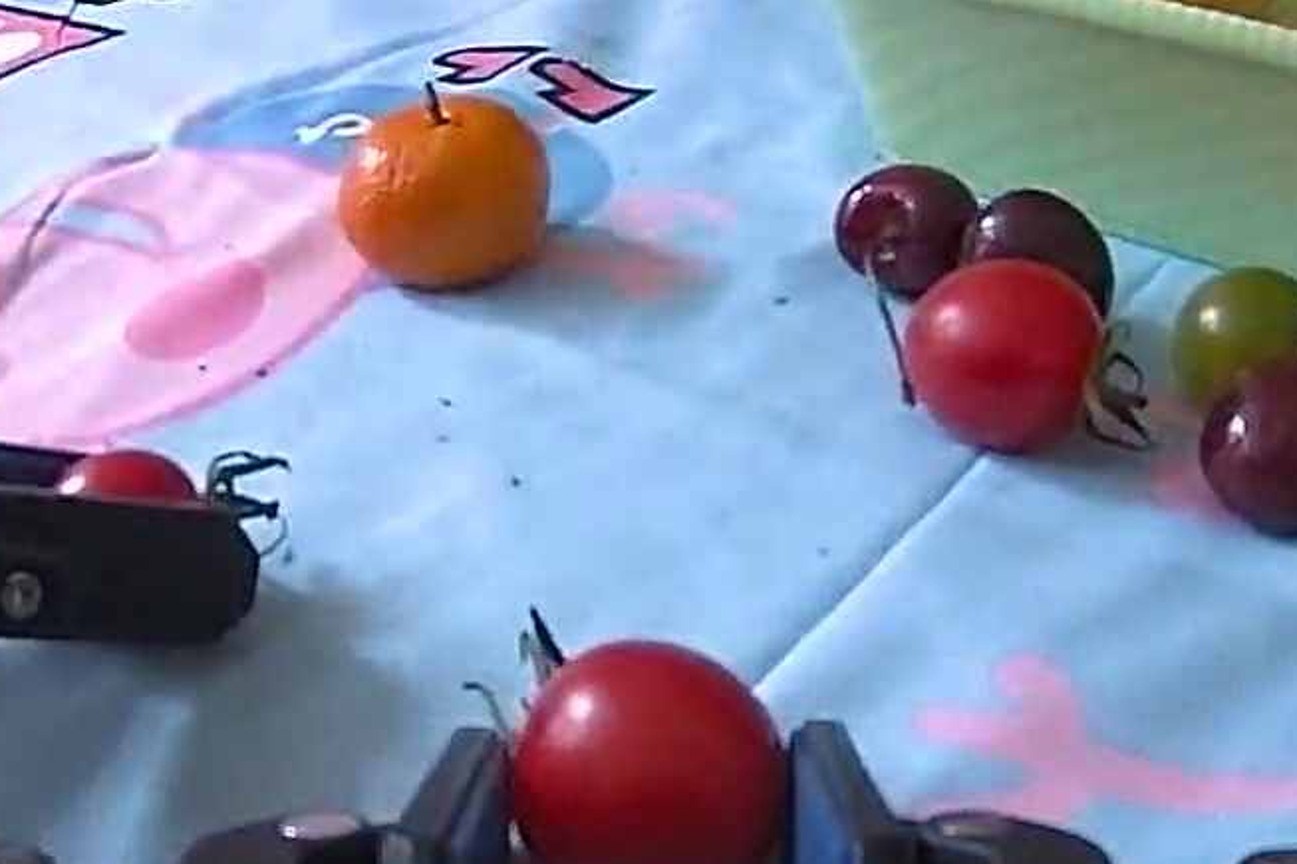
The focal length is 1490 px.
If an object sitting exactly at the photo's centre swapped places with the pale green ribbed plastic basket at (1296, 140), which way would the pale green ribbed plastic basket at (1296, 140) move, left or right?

Left.

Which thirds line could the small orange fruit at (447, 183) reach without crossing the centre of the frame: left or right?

Left.

